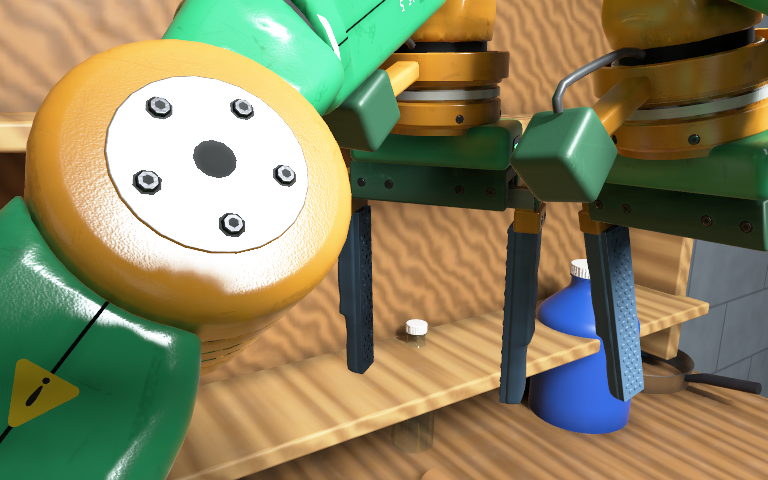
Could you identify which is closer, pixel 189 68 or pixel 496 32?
pixel 189 68

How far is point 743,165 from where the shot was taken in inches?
8.54

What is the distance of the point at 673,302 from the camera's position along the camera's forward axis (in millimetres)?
1215

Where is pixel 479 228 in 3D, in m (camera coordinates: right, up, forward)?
(0.167, 0.020, 1.068)

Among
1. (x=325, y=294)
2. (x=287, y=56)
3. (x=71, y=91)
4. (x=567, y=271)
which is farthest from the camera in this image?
(x=567, y=271)

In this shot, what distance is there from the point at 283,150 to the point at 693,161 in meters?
0.168

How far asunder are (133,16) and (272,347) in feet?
1.520

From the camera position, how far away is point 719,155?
8.79 inches

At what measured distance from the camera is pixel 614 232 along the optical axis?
0.301 m

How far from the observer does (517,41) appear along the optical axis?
1.030 metres

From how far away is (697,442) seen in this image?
1.039 m

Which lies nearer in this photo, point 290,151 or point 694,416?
point 290,151

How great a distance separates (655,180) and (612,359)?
0.117m

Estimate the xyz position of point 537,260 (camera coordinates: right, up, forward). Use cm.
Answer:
(7.8, -1.0, 30.8)

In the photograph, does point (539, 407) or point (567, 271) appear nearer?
point (539, 407)

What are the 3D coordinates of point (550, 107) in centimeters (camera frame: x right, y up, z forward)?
(30.3, 24.1, 111.1)

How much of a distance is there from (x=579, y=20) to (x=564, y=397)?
67.5 centimetres

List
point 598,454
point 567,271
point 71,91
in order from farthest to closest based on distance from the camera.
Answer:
point 567,271, point 598,454, point 71,91

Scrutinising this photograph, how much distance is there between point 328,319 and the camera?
921 mm

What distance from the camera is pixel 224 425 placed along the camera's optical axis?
28.58 inches

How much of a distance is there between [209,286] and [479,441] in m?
0.981

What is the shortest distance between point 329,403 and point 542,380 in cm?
46.9

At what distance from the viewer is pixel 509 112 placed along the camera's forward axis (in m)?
1.053
